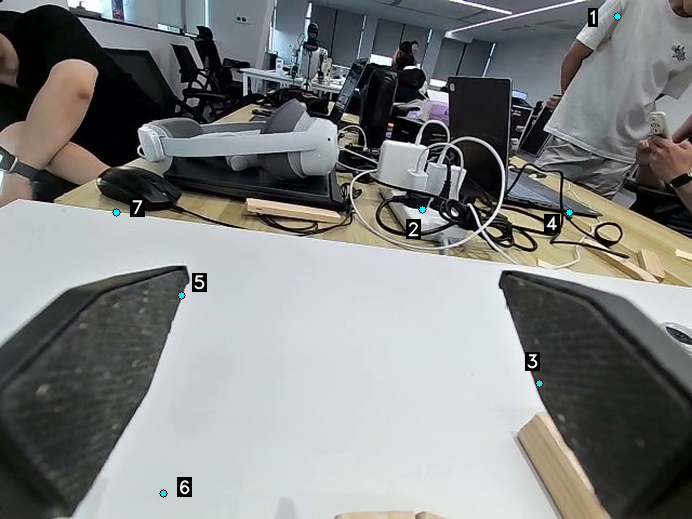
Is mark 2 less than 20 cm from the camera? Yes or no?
No

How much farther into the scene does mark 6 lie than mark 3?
8.1 cm

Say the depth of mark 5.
9.2 cm

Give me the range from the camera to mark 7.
39.3 cm

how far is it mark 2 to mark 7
42.1 cm

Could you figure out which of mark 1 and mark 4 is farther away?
Mark 1

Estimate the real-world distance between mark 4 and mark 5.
88.0 cm

